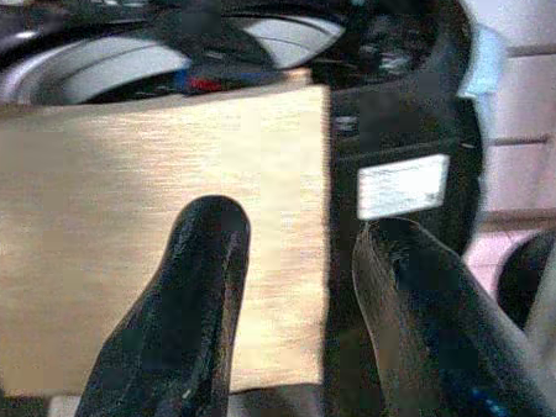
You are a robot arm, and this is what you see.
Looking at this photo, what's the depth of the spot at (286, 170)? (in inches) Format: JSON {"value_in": 13.3}
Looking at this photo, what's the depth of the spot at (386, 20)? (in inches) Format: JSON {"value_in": 16.6}
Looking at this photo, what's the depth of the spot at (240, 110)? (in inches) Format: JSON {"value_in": 12.7}
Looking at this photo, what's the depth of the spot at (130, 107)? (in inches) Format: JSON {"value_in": 12.8}
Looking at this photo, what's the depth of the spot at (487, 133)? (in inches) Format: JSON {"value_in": 13.4}
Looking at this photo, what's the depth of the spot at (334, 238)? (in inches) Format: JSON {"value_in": 14.5}
